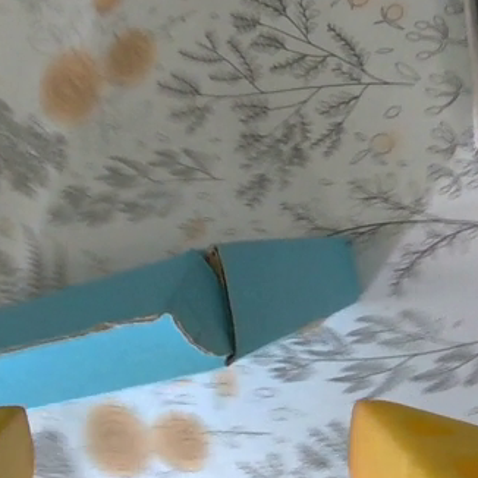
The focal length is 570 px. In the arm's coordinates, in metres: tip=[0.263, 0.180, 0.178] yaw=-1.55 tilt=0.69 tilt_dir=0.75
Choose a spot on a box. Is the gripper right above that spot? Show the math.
Box: at (178, 317)
Spot straight below the gripper: (379, 316)
Gap right in the picture ≈ -0.015 m
Gap up in the picture ≈ 0.016 m
Picture right, in the arm's axes = (cos(yaw), sin(yaw)) = (cos(-1.55), sin(-1.55)) = (0.021, -1.000)
Picture up, in the arm's axes = (-sin(yaw), cos(yaw)) = (1.000, 0.021)
Move = gap right × picture right + gap up × picture up = -0.015 × (0.021, -1.000) + 0.016 × (1.000, 0.021) = (0.016, 0.015) m
New position = tip + move = (0.263, 0.180) + (0.016, 0.015) = (0.279, 0.195) m
Length of the move = √(0.016² + 0.015²) = 0.022 m
Lined up (within 0.02 m)? 0.022 ≥ 0.02, so no
